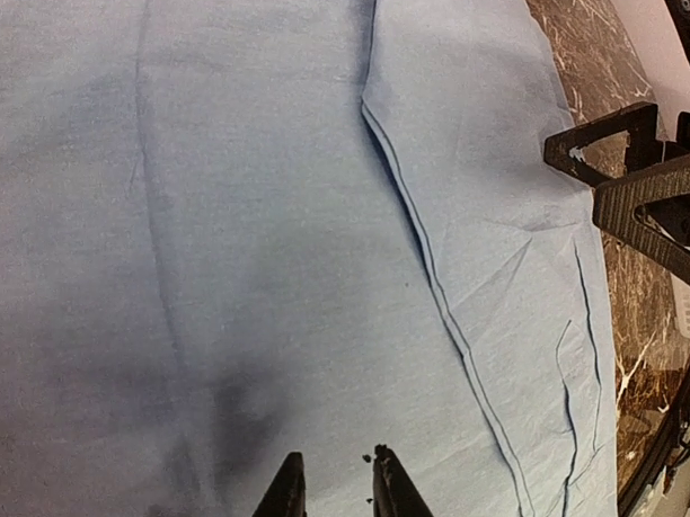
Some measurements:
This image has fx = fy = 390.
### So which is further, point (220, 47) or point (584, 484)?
point (584, 484)

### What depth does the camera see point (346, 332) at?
around 13.0 centimetres

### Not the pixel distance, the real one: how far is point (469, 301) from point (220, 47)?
around 14.0 centimetres

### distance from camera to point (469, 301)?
around 15.8 centimetres

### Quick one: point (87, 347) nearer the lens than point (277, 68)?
yes

